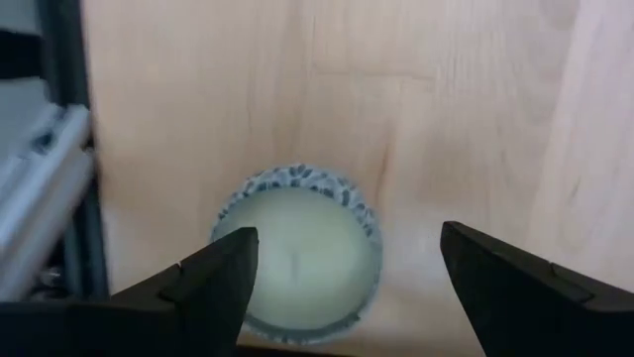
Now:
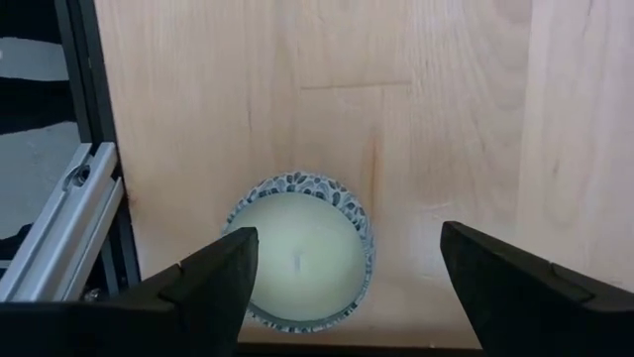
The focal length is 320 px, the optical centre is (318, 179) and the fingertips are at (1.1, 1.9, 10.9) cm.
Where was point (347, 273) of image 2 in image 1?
[349, 280]
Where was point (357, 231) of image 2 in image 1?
[367, 236]
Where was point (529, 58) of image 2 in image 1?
[567, 62]
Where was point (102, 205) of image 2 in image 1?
[69, 180]
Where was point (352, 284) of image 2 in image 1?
[354, 293]
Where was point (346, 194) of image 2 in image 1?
[355, 194]
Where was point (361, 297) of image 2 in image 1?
[365, 309]
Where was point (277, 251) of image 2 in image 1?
[274, 251]
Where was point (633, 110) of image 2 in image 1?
out of view
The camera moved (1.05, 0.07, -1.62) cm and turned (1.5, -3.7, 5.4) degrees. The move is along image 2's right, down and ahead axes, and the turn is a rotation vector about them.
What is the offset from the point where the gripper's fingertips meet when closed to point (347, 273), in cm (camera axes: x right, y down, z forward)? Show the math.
In image 1: (349, 280)
Lens distortion: small
With the camera's turn undone = (349, 280) rotated by (-1.5, 3.7, -5.4) degrees = (380, 286)
Disparity in x = 380 - 347 = 33 px
Pixels from centre = 380 - 318 = 62 px
Depth = (focal length × move right - pixels from centre × move ahead) / disparity = (320 × 1.05 - 62 × (-1.62)) / 33 = (336 - (-100.44)) / 33 = 436.44 / 33 = 13.2 cm
Right of the camera = (x - centre x) × depth / focal length = (347 - 318) × 13.2 / 320 = 1.2 cm
Down from the camera = (y - centre y) × depth / focal length = (273 - 179) × 13.2 / 320 = 3.9 cm
From the fingertips = (right, down, depth) - fingertips = (1.2, 3.9, 13.2) - (1.1, 1.9, 10.9) = (0.1, 2.0, 2.3) cm
Between the fingers? no
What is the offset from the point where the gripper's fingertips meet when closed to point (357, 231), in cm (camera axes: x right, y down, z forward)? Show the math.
In image 1: (367, 236)
Lens distortion: small
With the camera's turn undone = (367, 236) rotated by (-1.5, 3.7, -5.4) degrees = (394, 240)
Disparity in x = 394 - 357 = 37 px
Pixels from centre = 394 - 318 = 76 px
Depth = (focal length × move right - pixels from centre × move ahead) / disparity = (320 × 1.05 - 76 × (-1.62)) / 37 = (336 - (-123.12)) / 37 = 459.12 / 37 = 12.4 cm
Right of the camera = (x - centre x) × depth / focal length = (357 - 318) × 12.4 / 320 = 1.5 cm
Down from the camera = (y - centre y) × depth / focal length = (231 - 179) × 12.4 / 320 = 2.0 cm
From the fingertips = (right, down, depth) - fingertips = (1.5, 2.0, 12.4) - (1.1, 1.9, 10.9) = (0.4, 0.1, 1.5) cm
Between the fingers? maybe
